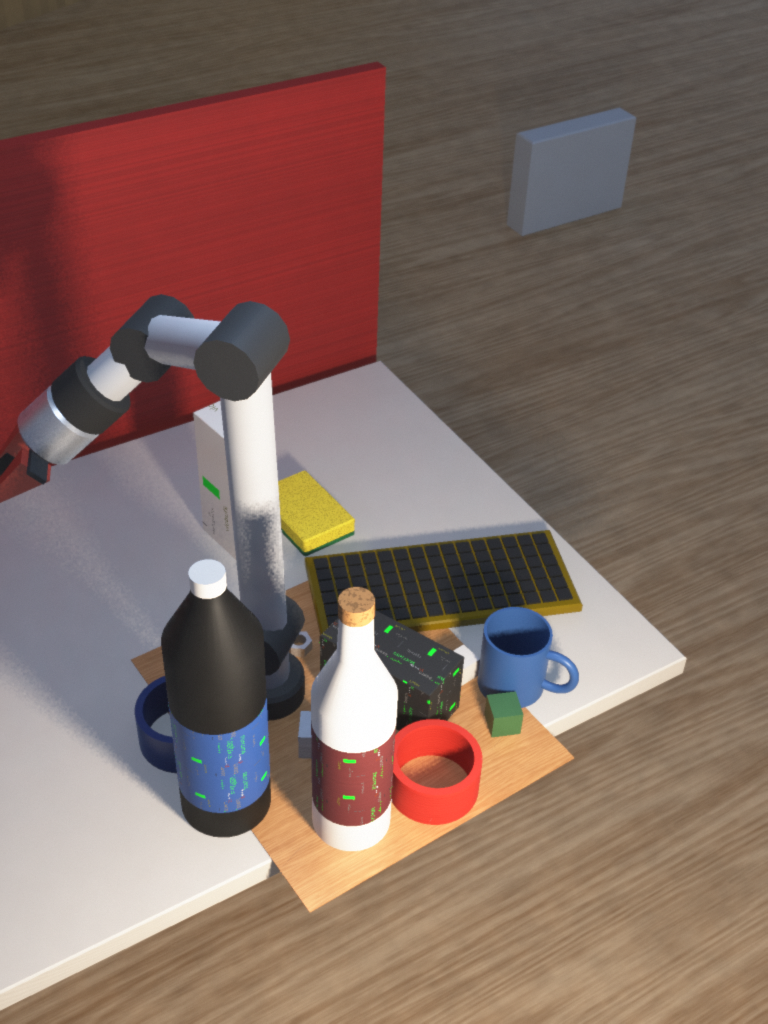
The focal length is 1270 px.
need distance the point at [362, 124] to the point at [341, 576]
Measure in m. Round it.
0.6m
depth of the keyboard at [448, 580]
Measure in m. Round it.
1.5m
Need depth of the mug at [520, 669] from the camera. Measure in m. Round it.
1.3m
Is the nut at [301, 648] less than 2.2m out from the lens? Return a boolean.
True
